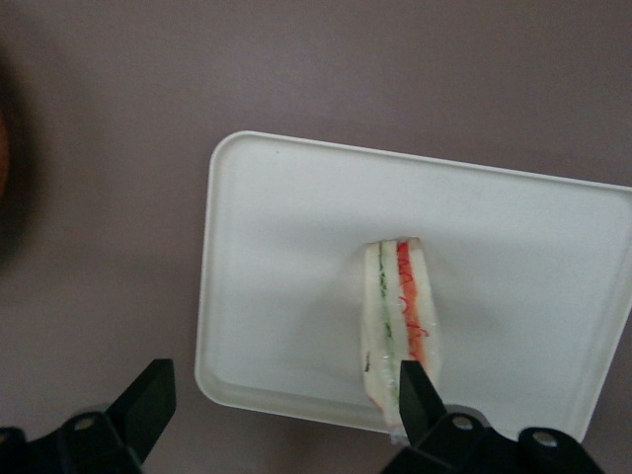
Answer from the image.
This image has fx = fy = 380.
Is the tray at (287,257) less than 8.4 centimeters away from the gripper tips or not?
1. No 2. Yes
1. No
